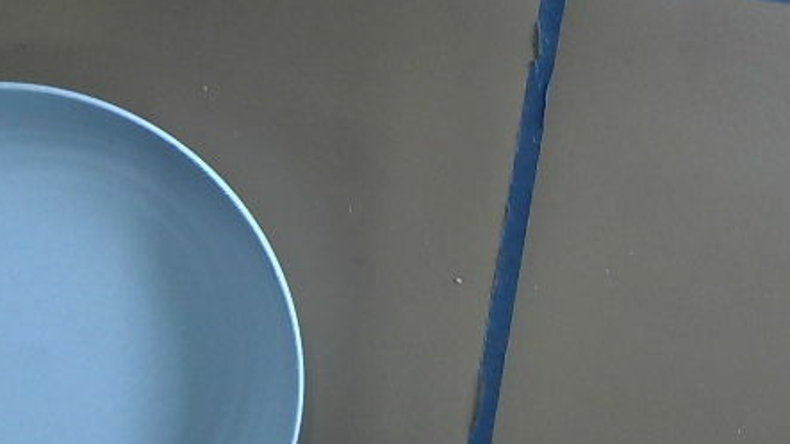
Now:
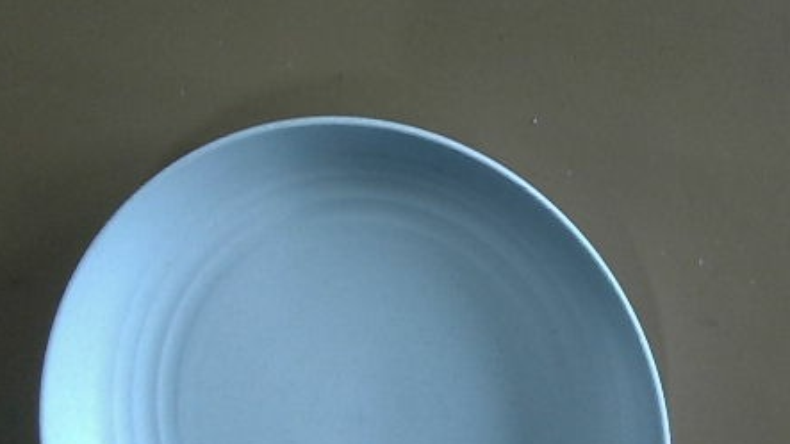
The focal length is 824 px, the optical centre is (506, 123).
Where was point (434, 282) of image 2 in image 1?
[115, 232]
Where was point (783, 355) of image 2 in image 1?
[420, 287]
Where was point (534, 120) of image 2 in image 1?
[206, 88]
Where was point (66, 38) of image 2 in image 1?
out of view
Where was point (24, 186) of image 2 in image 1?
out of view
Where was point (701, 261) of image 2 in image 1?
[352, 209]
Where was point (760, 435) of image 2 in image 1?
[401, 354]
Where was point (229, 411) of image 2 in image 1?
out of view
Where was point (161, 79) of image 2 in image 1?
out of view
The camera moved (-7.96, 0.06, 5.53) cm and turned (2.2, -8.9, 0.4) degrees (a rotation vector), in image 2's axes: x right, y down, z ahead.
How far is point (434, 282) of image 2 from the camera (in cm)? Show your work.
In image 1: (115, 232)
Lens distortion: small
Corrected for the turn = (115, 232) rotated by (-2.2, 8.9, -0.4) degrees = (261, 259)
Shift in x = 261 - 434 = -173 px
Pixels from centre = 261 - 506 = -245 px
Depth = (focal length · move right - pixels from centre · move ahead) / shift = (824 · (-7.96) - (-245) · 5.53) / (-173) = (-6559.04 - (-1354.85)) / (-173) = -5204.19 / (-173) = 30.1 cm
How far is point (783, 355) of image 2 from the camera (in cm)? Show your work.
In image 1: (420, 287)
Lens distortion: small
Corrected for the turn = (420, 287) rotated by (-2.2, 8.9, -0.4) degrees = (549, 320)
Shift in x = 549 - 783 = -234 px
Pixels from centre = 549 - 506 = 43 px
Depth = (focal length · move right - pixels from centre · move ahead) / shift = (824 · (-7.96) - 43 · 5.53) / (-234) = (-6559.04 - 237.79) / (-234) = -6796.83 / (-234) = 29.0 cm
